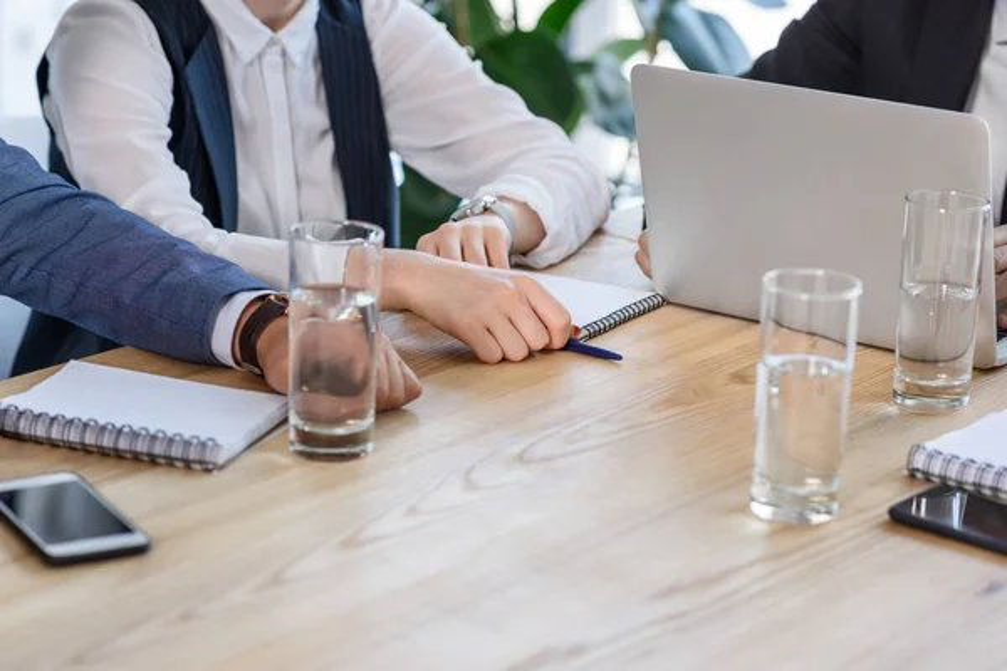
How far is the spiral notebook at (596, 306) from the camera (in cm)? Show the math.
Edges: (528, 274), (662, 297)
Real size ≈ 10.3 cm
Size in the image = √((662 - 528)² + (297 - 274)²) = 136 px
Focal length ≈ 2560 px
Distance from the camera = focal length · real size / size in the image = 2560 · 10.3 / 136 = 193.9 cm
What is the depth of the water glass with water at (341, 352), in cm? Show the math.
Edges: (335, 221), (335, 456)
Real size ≈ 14.6 cm
Size in the image = 456 - 221 = 235 px
Distance from the camera = focal length · real size / size in the image = 2560 · 14.6 / 235 = 159.0 cm
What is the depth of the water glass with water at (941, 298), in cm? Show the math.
Edges: (948, 190), (933, 409)
Real size ≈ 14.6 cm
Size in the image = √((948 - 933)² + (409 - 190)²) = 220 px
Distance from the camera = focal length · real size / size in the image = 2560 · 14.6 / 220 = 169.9 cm
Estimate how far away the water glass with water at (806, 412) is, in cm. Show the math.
Edges: (812, 268), (798, 523)
Real size ≈ 15.0 cm
Size in the image = √((812 - 798)² + (523 - 268)²) = 255 px
Distance from the camera = focal length · real size / size in the image = 2560 · 15.0 / 255 = 150.6 cm
